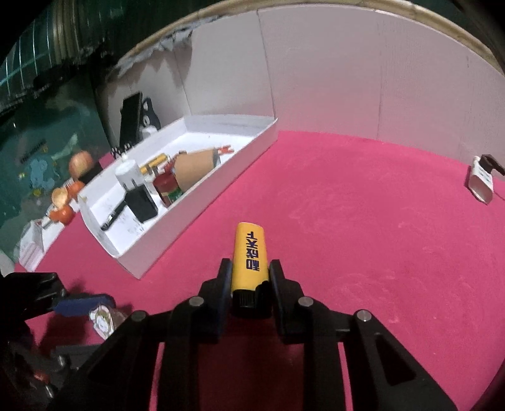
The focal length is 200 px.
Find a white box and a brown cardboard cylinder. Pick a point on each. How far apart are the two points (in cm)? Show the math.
White box: at (135, 244), depth ≈ 15.1 cm
Brown cardboard cylinder: at (192, 167), depth ≈ 21.4 cm
Offset in the image plane ≈ 8.8 cm
Depth offset = 21.4 − 15.1 = 6.3 cm
Total distance = √(offset in the image plane² + depth offset²) = √(8.8² + 6.3²) = 10.8 cm
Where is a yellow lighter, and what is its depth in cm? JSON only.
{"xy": [251, 300], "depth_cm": 10.1}
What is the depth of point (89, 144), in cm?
43.4
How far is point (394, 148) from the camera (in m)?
0.254
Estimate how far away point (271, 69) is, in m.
0.269
